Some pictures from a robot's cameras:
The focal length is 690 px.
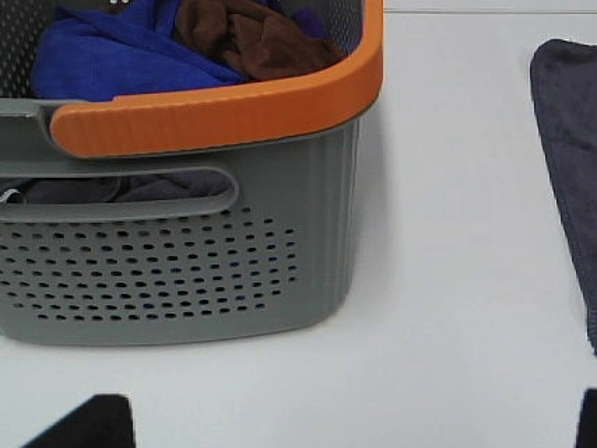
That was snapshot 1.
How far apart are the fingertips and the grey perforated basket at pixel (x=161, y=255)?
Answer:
259 millimetres
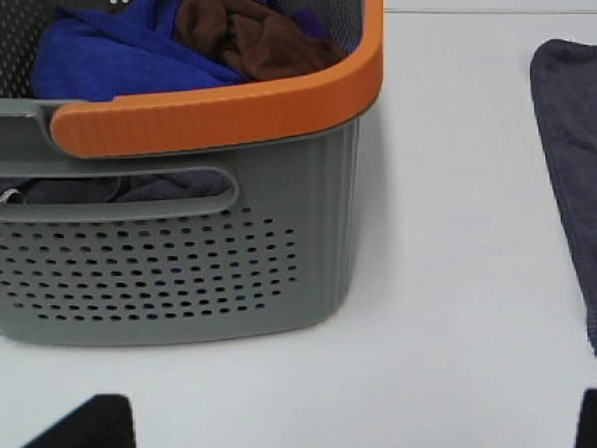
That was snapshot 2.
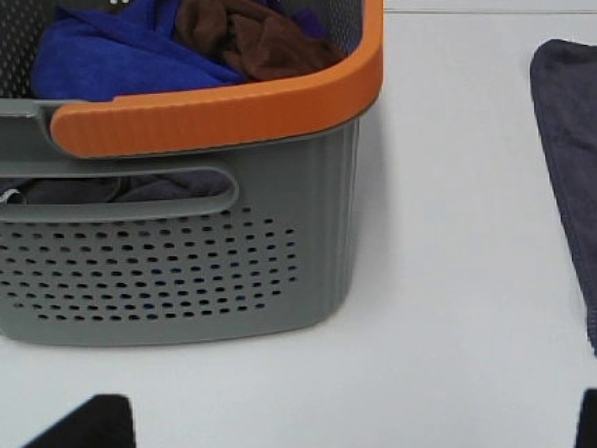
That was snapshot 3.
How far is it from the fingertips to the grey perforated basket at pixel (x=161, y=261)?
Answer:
263 millimetres
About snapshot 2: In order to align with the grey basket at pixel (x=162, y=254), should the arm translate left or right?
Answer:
left
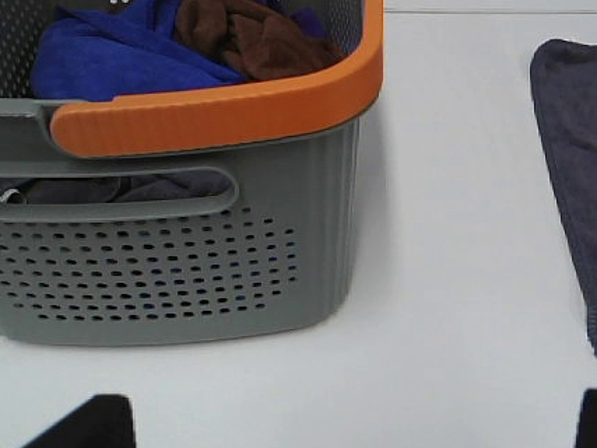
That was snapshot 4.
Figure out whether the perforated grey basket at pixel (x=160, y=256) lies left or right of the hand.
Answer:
left
